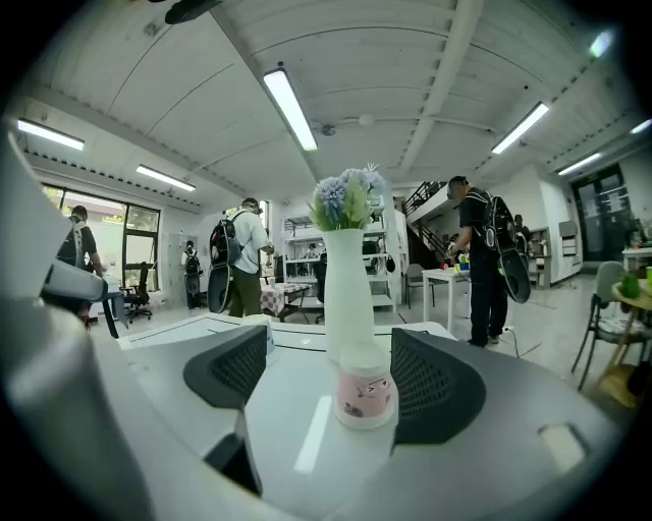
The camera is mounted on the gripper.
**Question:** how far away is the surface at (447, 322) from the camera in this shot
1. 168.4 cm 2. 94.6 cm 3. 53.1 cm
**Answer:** 1. 168.4 cm

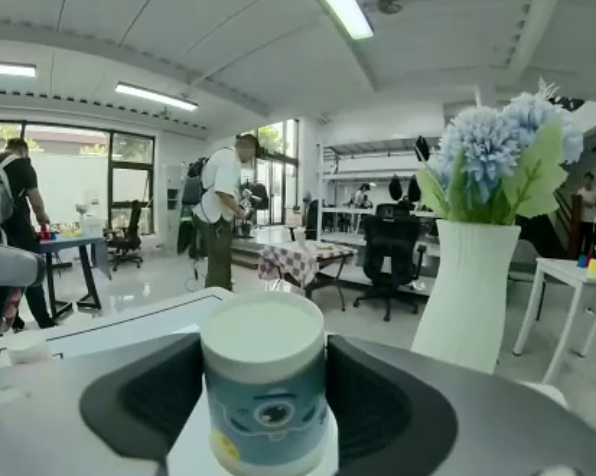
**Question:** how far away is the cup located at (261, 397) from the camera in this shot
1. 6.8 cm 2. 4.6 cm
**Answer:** 1. 6.8 cm

